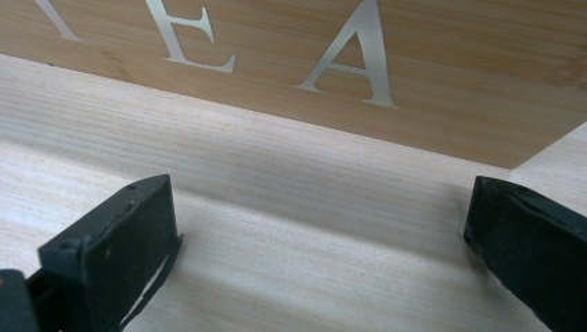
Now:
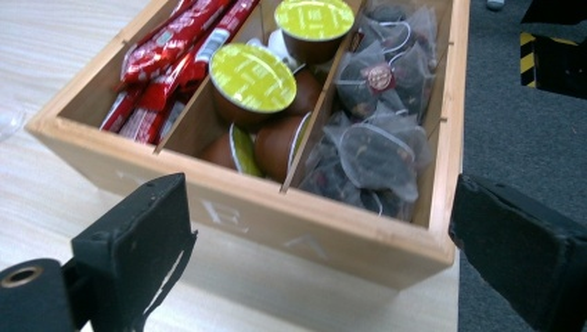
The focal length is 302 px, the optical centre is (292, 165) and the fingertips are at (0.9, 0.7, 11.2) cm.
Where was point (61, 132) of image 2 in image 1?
out of view
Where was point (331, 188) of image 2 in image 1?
out of view
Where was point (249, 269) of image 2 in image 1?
[241, 148]
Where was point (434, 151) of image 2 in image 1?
out of view
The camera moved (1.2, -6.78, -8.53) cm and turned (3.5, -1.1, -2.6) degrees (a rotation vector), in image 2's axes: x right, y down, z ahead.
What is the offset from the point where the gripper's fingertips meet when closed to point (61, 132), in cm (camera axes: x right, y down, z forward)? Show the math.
Match in image 1: out of view, so can't triangulate
Depth by eye ≈ 16.2 cm
Right of the camera ≈ -12.6 cm
Down from the camera ≈ -1.8 cm
Offset = (right, down, depth) − fingertips = (-12.6, -1.8, 16.2) − (0.9, 0.7, 11.2) = (-13.5, -2.5, 5.0) cm
Between the fingers? no
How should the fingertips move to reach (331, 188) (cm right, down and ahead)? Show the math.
Match in image 1: out of view, so can't triangulate
Depth by eye ≈ 18.0 cm
Right of the camera = (x − centre x) × depth ÷ focal length = (331 − 292) × 18.0 ÷ 302 = 2.3 cm
Down from the camera = (y − centre y) × depth ÷ focal length = (188 − 165) × 18.0 ÷ 302 = 1.4 cm
Offset = (right, down, depth) − fingertips = (2.3, 1.4, 18.0) − (0.9, 0.7, 11.2) = (1.4, 0.7, 6.8) cm
Between the fingers? no
